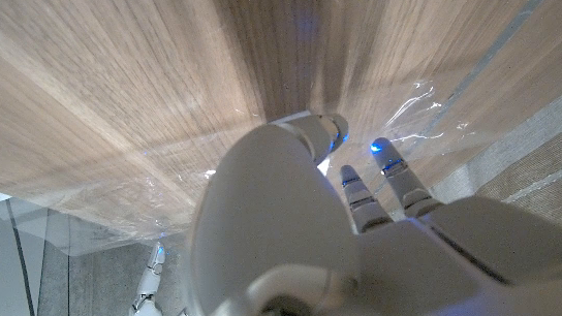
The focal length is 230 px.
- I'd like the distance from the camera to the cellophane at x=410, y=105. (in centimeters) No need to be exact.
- roughly 27 cm
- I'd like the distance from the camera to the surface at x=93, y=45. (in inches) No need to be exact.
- roughly 5 in
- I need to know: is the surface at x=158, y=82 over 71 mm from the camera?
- yes
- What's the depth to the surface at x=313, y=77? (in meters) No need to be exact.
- roughly 0.19 m
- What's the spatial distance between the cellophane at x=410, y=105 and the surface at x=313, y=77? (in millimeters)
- roughly 149 mm
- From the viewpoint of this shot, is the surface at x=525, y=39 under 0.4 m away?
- yes
